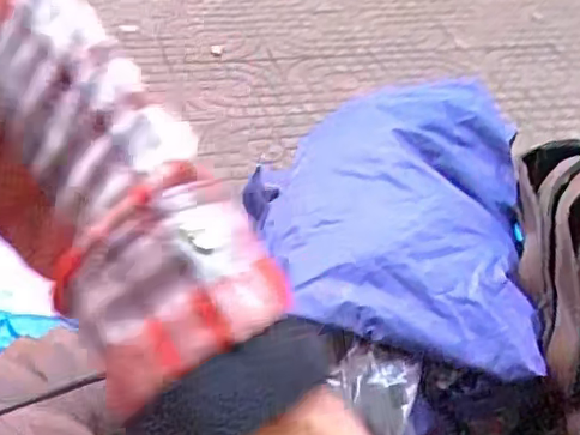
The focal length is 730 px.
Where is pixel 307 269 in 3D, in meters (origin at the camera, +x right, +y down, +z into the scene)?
(0.015, 0.045, 0.638)

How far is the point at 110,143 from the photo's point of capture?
20.7 centimetres

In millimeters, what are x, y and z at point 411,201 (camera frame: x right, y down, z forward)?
(110, -14, 668)

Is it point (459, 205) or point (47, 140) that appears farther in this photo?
point (459, 205)

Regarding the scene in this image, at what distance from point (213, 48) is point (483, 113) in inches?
41.79

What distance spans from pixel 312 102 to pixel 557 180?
1049mm

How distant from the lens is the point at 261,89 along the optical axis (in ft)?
5.540

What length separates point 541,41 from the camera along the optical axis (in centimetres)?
210.7

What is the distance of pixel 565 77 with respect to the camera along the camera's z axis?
1.901 metres

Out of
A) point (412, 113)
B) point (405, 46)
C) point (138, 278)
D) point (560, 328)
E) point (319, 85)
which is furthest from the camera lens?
point (405, 46)

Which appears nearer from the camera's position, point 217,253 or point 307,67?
point 217,253

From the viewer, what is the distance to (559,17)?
2.185 meters

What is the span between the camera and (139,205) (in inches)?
8.00

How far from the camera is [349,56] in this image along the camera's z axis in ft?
6.123

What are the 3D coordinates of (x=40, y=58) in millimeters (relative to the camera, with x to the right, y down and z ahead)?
(-73, -46, 209)

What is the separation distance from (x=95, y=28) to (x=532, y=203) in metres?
0.591

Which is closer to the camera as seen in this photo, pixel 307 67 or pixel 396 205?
pixel 396 205

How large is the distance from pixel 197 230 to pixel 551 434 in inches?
21.42

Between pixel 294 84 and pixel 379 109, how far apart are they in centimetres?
91.1

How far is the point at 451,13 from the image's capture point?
2159mm

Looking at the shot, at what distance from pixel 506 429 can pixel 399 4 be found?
169.2cm

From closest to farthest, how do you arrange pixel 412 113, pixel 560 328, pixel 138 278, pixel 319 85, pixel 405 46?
pixel 138 278 → pixel 560 328 → pixel 412 113 → pixel 319 85 → pixel 405 46

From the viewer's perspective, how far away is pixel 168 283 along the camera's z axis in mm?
201
